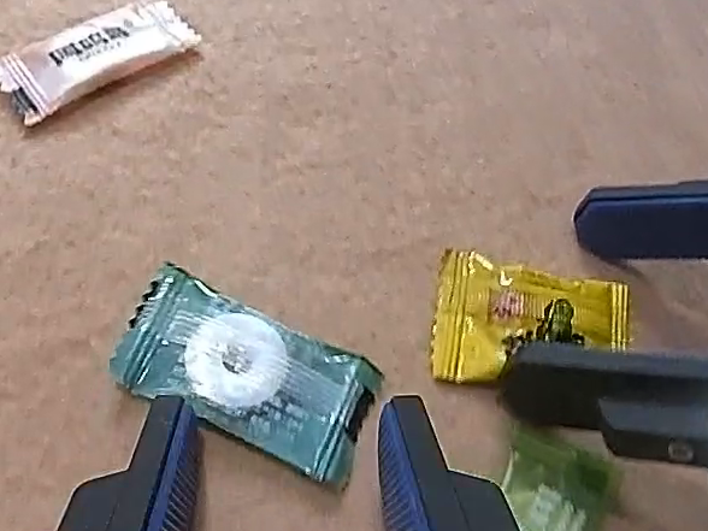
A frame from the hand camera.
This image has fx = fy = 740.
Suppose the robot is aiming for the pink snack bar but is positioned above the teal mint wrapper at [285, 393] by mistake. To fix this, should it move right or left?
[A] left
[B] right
A

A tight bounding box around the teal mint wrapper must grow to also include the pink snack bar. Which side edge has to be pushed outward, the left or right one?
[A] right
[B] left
B

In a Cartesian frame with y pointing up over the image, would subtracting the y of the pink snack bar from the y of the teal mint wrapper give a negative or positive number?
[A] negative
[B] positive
A

